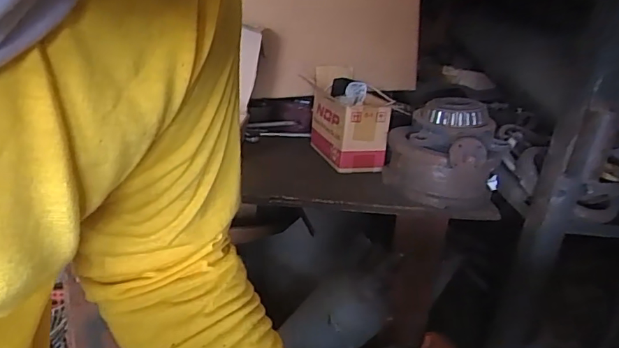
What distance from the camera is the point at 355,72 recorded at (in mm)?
1172

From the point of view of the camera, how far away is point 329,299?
1.017m

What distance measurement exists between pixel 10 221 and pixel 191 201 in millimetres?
135

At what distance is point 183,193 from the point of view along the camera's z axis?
0.979 feet

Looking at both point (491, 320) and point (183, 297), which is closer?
point (183, 297)

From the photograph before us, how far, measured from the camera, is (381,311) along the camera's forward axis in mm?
1013

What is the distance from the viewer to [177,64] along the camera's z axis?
220 mm

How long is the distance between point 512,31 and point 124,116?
4.734 feet

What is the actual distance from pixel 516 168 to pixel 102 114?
0.888 meters

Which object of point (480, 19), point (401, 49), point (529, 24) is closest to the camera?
point (401, 49)

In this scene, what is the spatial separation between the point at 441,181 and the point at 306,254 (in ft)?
2.413

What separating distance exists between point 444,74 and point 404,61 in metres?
0.449

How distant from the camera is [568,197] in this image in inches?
31.23

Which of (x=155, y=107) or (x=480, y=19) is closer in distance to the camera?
(x=155, y=107)

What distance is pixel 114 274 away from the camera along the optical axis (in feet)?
1.080

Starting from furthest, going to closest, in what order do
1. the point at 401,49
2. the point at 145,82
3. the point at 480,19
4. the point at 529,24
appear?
1. the point at 480,19
2. the point at 529,24
3. the point at 401,49
4. the point at 145,82

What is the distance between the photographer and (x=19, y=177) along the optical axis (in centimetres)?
17.5

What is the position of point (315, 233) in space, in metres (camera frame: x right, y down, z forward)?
(0.019, 0.186, 1.519)

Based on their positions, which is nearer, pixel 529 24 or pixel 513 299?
pixel 513 299

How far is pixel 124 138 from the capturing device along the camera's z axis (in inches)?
8.27

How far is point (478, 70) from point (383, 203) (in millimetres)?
735

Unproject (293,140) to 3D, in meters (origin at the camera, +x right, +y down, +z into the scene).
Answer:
(-0.041, -0.084, 1.224)

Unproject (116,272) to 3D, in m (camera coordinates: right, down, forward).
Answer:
(-0.130, 0.066, 0.327)
